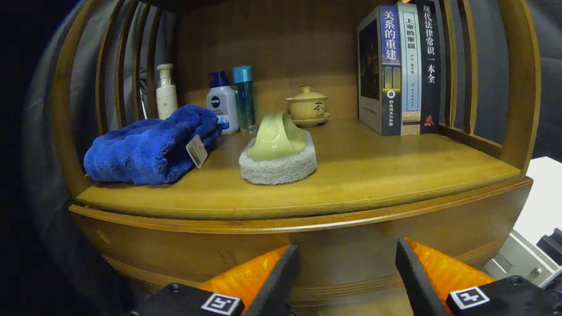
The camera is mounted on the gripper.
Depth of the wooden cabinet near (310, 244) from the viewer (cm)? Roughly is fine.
~14 centimeters

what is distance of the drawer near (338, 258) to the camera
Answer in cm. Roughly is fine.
~14 centimeters

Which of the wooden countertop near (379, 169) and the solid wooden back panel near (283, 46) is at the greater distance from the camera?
The solid wooden back panel

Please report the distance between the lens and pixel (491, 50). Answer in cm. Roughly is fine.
~53 centimeters

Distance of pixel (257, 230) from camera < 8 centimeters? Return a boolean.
False

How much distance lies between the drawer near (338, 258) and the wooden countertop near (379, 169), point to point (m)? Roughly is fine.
~0.11 meters

